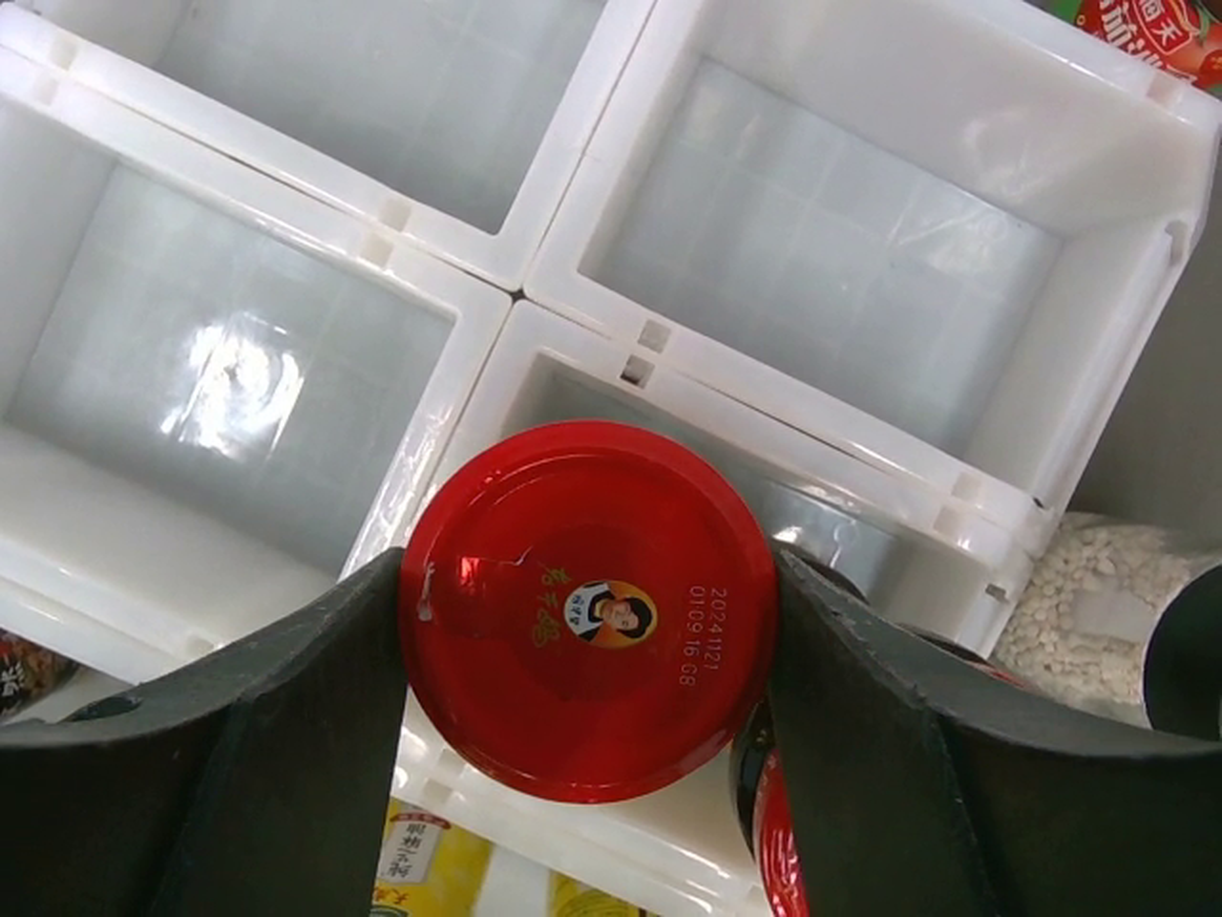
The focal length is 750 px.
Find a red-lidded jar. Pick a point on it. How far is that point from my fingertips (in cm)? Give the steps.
Where the fingertips would meet: pixel (592, 566), depth ~ 14.9 cm
Red-lidded jar: pixel (587, 591), depth ~ 12.6 cm
Ahead = object depth - fingertip depth = 12.6 - 14.9 = -2.3 cm
Right of the fingertips ~ 0.0 cm
Down from the fingertips ~ 0.1 cm
Straight-line distance = sqrt(ahead**2 + right**2 + down**2) = sqrt((-2.3)**2 + 0.0**2 + 0.1**2) = 2.3 cm
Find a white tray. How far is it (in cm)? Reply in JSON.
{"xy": [239, 371], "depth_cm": 26.0}
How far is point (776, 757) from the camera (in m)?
0.14
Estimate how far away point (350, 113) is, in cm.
25.6
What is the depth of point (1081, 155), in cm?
21.6
